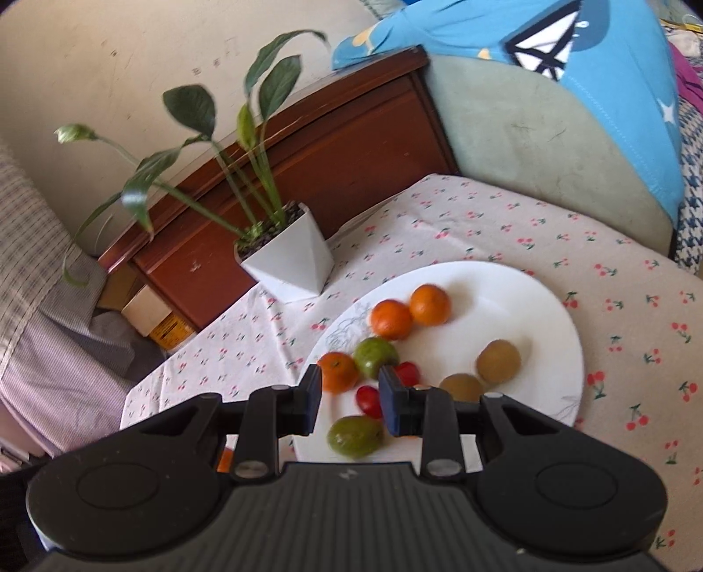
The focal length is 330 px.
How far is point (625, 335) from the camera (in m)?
0.150
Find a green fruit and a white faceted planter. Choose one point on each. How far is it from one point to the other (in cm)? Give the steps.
Green fruit: at (355, 435), depth ≈ 18.1 cm
White faceted planter: at (294, 267), depth ≈ 33.0 cm
Difference across the image ≈ 12.6 cm
Depth difference = 33.0 − 18.1 = 14.9 cm
Total distance = √(difference across the image² + depth difference²) = √(12.6² + 14.9²) = 19.5 cm
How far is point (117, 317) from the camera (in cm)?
50.0
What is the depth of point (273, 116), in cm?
31.2
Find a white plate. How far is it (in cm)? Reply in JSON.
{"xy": [496, 300], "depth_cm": 21.7}
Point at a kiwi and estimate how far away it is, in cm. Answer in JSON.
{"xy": [499, 362], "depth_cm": 16.8}
